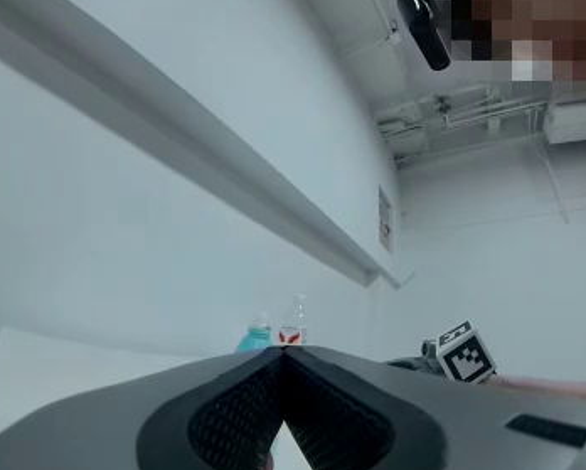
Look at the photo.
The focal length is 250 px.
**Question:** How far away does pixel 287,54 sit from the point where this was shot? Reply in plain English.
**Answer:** Pixel 287,54 sits about 46.3 inches away.

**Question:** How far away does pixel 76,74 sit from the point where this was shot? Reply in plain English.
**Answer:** Pixel 76,74 sits about 20.2 inches away.

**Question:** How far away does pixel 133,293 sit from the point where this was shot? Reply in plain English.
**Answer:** Pixel 133,293 sits about 25.4 inches away.

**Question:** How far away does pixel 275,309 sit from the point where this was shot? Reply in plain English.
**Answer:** Pixel 275,309 sits about 45.1 inches away.

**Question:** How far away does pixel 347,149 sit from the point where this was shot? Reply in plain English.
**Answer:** Pixel 347,149 sits about 66.0 inches away.

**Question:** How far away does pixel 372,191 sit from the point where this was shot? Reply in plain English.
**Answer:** Pixel 372,191 sits about 80.8 inches away.

